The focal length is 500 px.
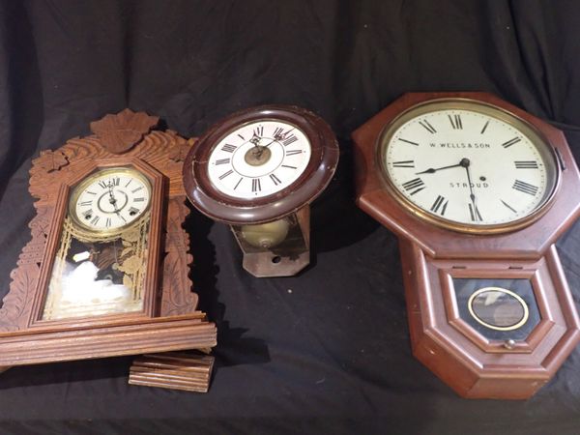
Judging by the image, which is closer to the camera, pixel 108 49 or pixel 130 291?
pixel 130 291

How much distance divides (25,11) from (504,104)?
1169 mm

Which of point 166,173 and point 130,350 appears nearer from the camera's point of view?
point 130,350

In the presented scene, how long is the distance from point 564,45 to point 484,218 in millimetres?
539

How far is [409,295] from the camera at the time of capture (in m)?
1.00

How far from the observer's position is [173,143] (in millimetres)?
1202

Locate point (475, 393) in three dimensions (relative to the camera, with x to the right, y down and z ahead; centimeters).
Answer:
(33, 31, 89)

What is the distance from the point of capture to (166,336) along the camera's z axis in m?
0.91

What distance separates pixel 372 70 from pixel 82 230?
0.78 meters

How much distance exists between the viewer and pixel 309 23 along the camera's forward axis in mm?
1193

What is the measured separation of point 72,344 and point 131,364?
5.0 inches

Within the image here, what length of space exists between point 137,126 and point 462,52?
2.68ft

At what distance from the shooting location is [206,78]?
1.27 metres

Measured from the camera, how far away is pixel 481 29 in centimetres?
120

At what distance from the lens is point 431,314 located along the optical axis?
0.88m

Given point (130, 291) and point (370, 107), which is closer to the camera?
point (130, 291)

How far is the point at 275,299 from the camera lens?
3.53ft

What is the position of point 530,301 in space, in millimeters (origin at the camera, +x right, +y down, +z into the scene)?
(420, 146, 875)

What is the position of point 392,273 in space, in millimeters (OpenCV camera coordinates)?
(225, 121, 1094)

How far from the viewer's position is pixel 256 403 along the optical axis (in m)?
0.94

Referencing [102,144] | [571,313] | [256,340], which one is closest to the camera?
[571,313]

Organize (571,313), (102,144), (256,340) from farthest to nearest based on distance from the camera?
1. (102,144)
2. (256,340)
3. (571,313)

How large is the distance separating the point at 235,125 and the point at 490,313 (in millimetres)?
623
